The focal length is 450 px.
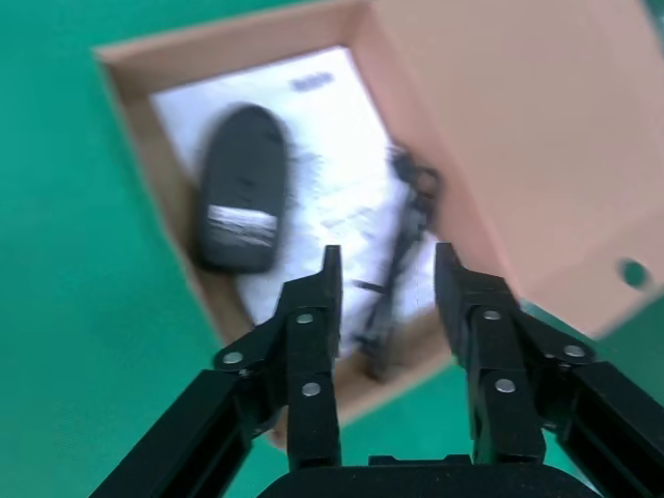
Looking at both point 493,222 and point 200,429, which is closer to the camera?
point 200,429

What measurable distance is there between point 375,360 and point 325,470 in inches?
8.93

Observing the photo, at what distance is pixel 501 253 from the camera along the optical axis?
0.301 meters

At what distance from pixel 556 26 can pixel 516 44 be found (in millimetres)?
47

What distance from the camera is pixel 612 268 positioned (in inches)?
12.47

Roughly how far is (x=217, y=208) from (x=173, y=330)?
8.2 cm

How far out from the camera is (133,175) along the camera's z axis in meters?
0.291

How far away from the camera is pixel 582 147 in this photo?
329mm

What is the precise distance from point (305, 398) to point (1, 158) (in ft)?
0.879

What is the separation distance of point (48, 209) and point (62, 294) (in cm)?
5.1

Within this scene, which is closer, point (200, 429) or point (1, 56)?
point (200, 429)

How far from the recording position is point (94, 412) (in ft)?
0.846

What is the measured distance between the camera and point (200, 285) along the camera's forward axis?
279 millimetres

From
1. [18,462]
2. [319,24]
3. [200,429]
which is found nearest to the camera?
[200,429]

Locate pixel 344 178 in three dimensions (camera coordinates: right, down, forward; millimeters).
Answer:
(10, -51, 330)

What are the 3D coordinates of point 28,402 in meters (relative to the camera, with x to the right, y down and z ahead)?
(-0.162, 0.082, 0.251)

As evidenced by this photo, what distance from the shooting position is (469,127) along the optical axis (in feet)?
1.006

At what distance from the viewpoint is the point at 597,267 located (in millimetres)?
314

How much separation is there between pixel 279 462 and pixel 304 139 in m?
0.215

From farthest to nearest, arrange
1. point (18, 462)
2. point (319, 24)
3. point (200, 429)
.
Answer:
1. point (319, 24)
2. point (18, 462)
3. point (200, 429)

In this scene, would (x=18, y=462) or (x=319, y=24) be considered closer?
(x=18, y=462)

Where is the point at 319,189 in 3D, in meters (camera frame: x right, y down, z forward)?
(-0.009, -0.042, 0.323)

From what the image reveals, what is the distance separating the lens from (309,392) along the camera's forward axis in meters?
0.099
